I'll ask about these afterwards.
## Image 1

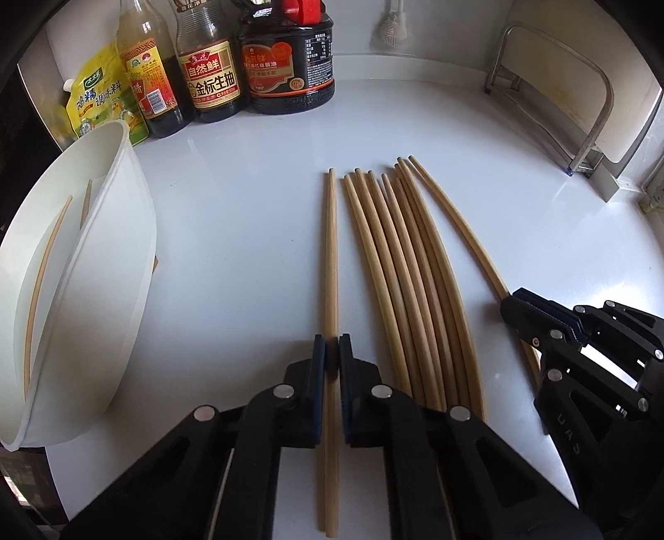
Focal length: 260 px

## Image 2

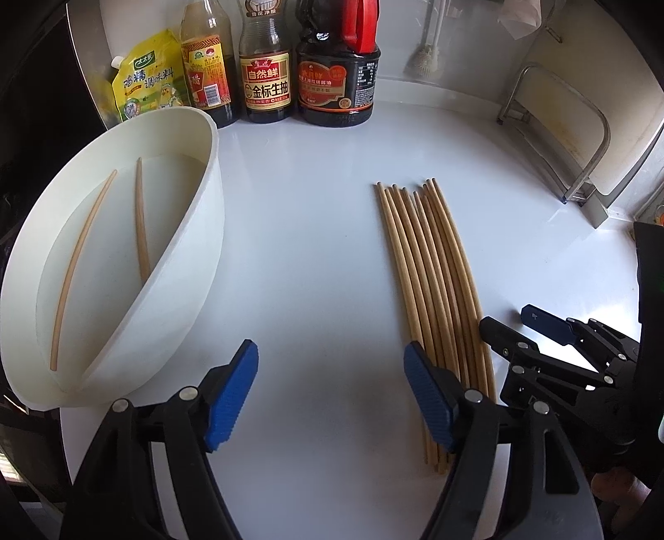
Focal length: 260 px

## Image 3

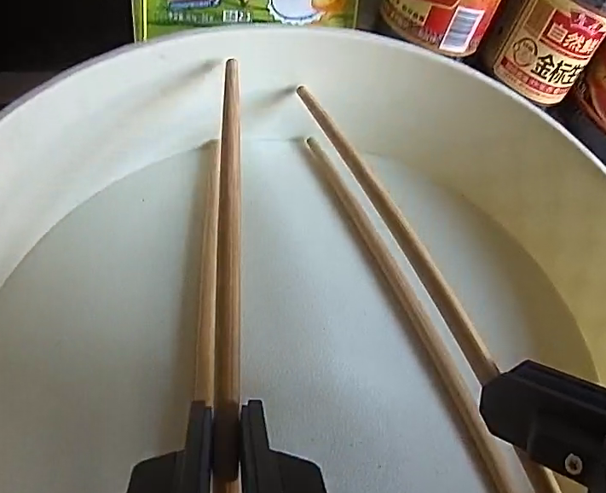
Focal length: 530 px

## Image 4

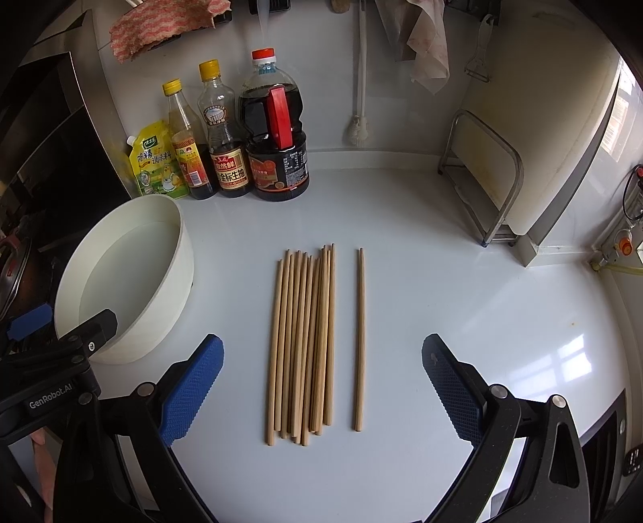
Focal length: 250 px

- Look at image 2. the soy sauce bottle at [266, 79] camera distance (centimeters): 22.3
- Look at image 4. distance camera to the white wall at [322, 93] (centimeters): 34.8
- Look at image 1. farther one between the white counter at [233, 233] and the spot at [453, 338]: white counter at [233, 233]
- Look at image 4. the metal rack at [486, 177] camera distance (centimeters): 31.7
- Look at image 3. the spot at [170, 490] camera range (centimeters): 8.3
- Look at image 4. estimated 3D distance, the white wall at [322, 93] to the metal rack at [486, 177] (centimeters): 31.4
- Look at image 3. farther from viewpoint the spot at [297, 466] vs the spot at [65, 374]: spot at [65, 374]
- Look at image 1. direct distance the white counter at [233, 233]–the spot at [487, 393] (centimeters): 18.9
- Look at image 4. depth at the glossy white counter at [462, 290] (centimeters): 30.9
